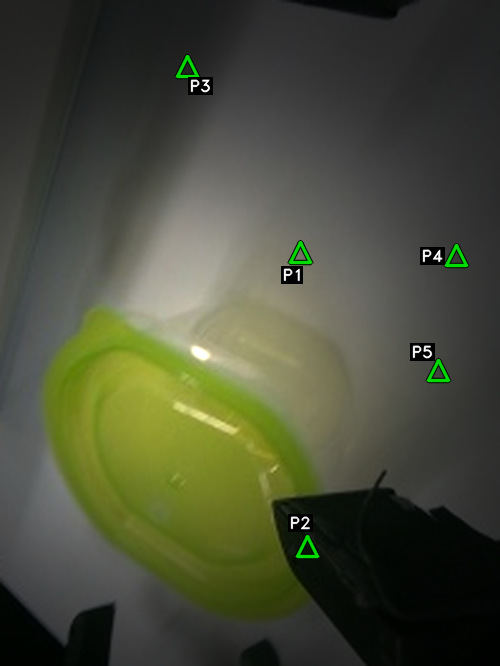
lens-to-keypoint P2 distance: 0.081 meters.
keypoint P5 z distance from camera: 0.175 meters.
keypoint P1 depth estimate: 0.180 meters.
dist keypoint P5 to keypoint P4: 0.040 meters.
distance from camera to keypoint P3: 0.169 meters.
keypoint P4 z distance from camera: 0.155 meters.
